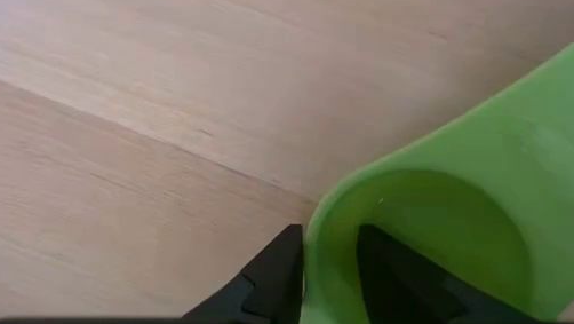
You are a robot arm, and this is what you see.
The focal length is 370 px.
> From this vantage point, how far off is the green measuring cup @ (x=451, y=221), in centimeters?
10 centimetres
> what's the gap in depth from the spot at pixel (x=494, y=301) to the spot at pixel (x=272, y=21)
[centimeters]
4 centimetres
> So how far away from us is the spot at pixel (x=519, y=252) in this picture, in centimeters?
9 centimetres
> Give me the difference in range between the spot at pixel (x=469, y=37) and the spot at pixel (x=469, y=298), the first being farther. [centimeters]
4 centimetres
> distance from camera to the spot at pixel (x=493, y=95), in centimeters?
10 centimetres
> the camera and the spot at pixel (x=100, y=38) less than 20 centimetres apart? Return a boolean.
True
